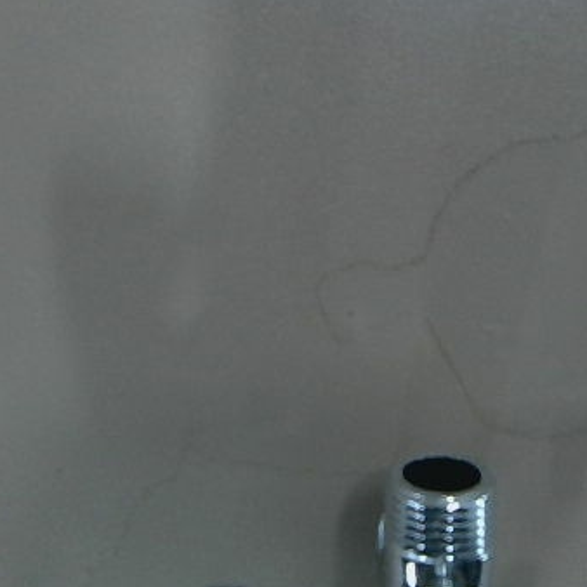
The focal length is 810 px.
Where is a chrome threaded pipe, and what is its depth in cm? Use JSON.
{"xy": [435, 535], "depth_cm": 14.4}
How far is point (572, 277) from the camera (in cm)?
17.4
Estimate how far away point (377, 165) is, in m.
0.17
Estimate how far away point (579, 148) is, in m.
0.17
